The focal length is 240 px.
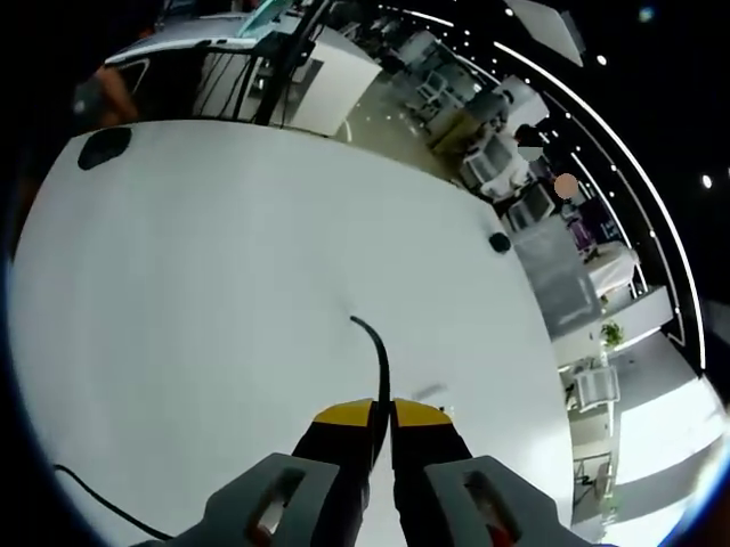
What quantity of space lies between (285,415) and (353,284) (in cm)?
16.5

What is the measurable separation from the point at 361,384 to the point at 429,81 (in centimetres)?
420.0

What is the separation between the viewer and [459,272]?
43.2cm

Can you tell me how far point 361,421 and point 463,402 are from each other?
0.28 meters

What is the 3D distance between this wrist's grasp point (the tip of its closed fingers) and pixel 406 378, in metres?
0.15

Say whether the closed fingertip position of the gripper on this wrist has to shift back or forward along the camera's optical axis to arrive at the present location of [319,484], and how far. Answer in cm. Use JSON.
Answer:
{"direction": "back", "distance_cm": 8.1}

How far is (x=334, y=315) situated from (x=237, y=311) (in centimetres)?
10.2

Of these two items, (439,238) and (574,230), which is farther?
(574,230)

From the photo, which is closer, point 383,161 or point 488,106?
point 383,161

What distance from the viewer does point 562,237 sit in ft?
2.26

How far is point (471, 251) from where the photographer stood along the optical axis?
502 millimetres

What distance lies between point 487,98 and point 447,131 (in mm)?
731

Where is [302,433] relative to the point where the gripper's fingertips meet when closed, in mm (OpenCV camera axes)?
(-68, 74, 54)

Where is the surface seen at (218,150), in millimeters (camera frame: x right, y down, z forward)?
(-217, -183, 247)

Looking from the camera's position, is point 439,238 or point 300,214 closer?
point 300,214

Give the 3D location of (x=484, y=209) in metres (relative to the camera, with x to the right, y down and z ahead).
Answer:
(0.356, -0.238, 0.701)

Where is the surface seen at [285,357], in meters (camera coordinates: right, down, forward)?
(-0.082, 0.069, 0.205)

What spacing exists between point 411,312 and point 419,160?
2525mm

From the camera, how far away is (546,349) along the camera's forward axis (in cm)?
56.9

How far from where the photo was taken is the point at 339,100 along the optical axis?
1.38 meters

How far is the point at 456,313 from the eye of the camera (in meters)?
0.38

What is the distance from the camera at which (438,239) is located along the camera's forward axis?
1.436 feet

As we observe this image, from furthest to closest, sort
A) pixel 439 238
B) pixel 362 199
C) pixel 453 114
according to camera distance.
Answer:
pixel 453 114 → pixel 439 238 → pixel 362 199

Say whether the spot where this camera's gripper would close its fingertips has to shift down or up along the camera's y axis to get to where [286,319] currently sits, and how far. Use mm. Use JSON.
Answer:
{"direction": "up", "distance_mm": 25}

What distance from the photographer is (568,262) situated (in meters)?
0.67

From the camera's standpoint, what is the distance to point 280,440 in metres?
0.17

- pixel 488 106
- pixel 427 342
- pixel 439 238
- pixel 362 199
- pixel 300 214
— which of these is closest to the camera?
pixel 300 214
